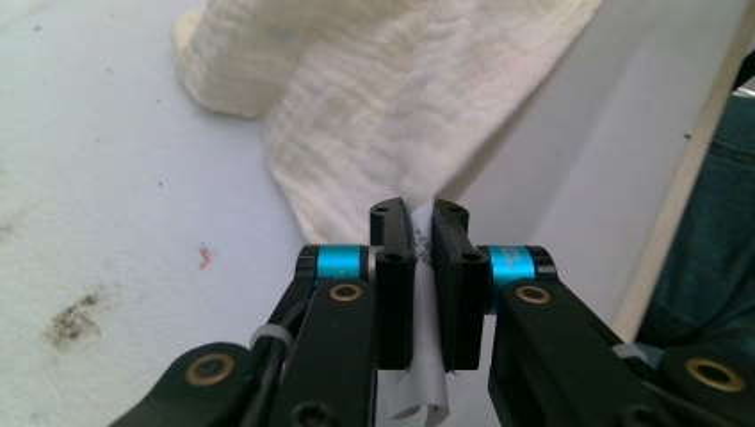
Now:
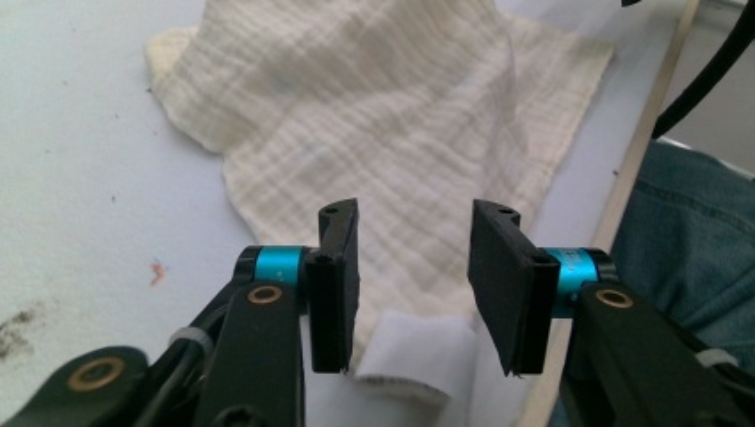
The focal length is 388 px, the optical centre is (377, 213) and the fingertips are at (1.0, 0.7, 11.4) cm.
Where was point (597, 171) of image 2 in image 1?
[664, 134]
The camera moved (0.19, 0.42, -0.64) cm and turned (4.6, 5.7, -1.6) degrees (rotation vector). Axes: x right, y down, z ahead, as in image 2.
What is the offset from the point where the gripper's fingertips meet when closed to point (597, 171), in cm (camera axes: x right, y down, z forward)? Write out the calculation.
In image 1: (664, 134)
Lens distortion: small, but the point shifts too little to triangulate reliably
Depth by eye ≈ 20.3 cm
Right of the camera = (x - centre x) × depth / focal length = (597 - 377) × 20.3 / 388 = 11.5 cm
Down from the camera = (y - centre y) × depth / focal length = (171 - 213) × 20.3 / 388 = -2.2 cm
Offset = (right, down, depth) - fingertips = (11.5, -2.2, 20.3) - (1.0, 0.7, 11.4) = (10.5, -2.9, 8.9) cm
Would the fingertips close on that exact spot? no
